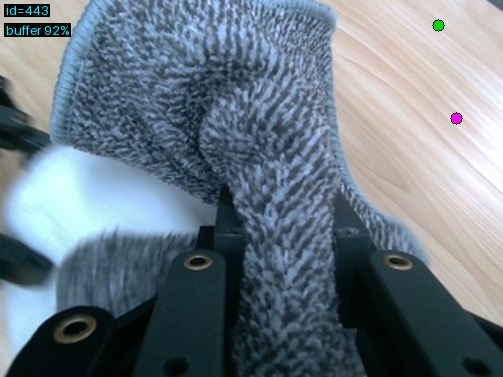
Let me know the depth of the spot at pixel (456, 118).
25.0 centimetres
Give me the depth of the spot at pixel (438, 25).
28.1 centimetres
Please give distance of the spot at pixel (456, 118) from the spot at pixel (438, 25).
8.9 centimetres
